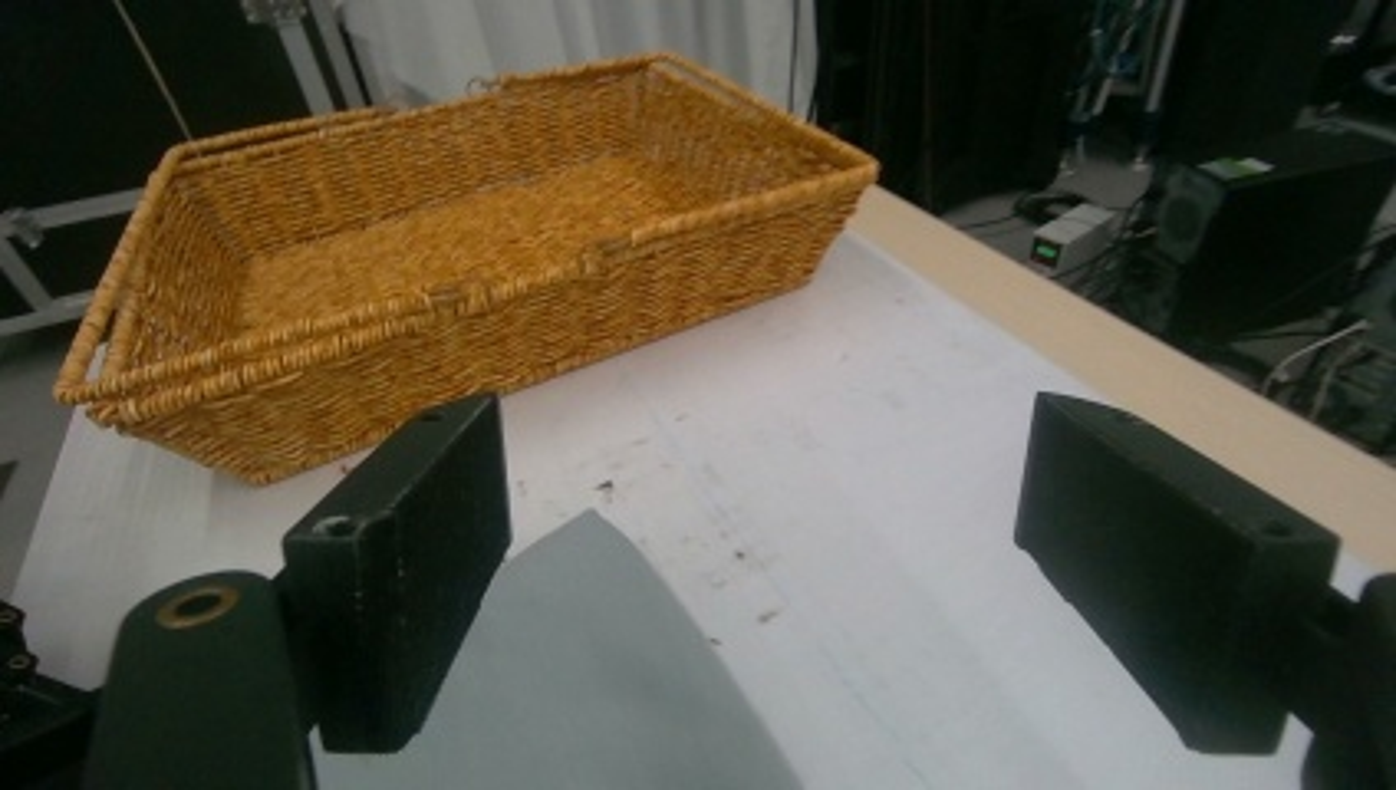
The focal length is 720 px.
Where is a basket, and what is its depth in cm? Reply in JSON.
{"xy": [380, 261], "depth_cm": 53.0}
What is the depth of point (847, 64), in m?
1.384
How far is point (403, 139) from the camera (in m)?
0.567
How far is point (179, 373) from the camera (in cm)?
29.7
